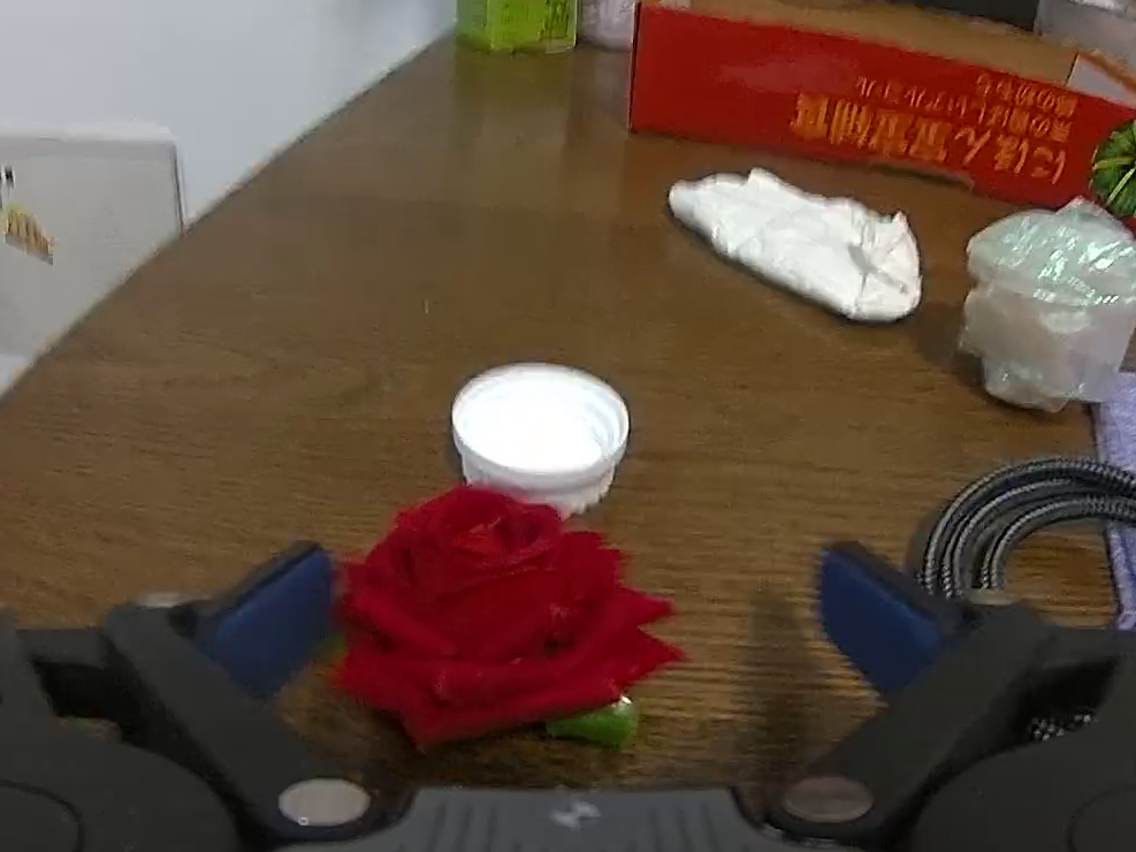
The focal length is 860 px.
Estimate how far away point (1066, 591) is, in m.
0.180
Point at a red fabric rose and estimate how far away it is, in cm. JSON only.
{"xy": [503, 633], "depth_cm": 13.0}
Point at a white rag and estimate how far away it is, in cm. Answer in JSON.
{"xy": [797, 242], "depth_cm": 31.0}
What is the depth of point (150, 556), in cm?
17.3
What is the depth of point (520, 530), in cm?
14.6
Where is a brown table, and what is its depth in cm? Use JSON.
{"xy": [376, 265], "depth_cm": 30.0}
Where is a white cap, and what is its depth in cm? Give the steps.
Location: (540, 432)
Edge pixels: (453, 402), (623, 459)
Span in pixels = sqrt((623 - 453)^2 + (459 - 402)^2) = 179 px
True span ≈ 4.2 cm
Depth = focal length * true span / span in pixels = 860 * 4.2 / 179 = 20.2 cm
